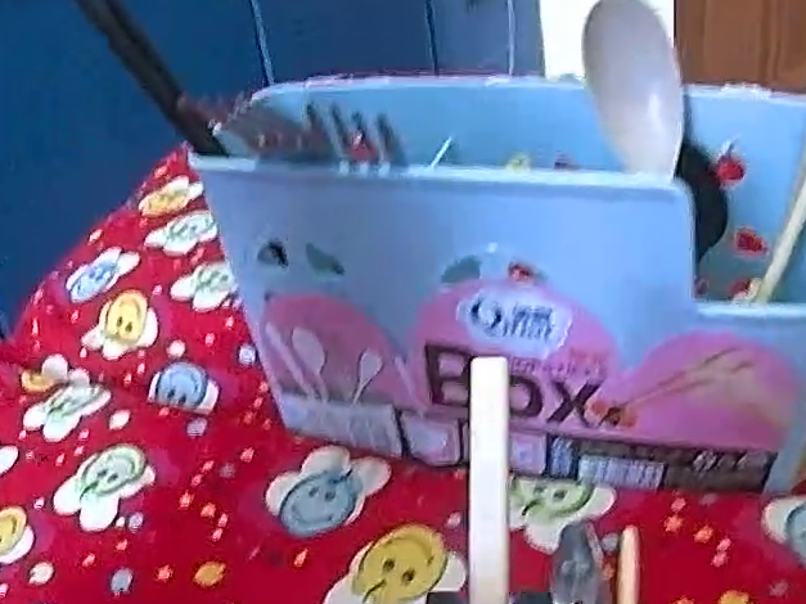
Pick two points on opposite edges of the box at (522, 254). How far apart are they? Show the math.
Physical span ≈ 12.4 cm
Edge pixels: (515, 470), (529, 79)
Span in the image = √((529 - 515)² + (470 - 79)²) = 391 px
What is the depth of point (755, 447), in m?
0.230
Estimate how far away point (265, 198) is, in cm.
21.2
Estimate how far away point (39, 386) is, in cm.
32.2
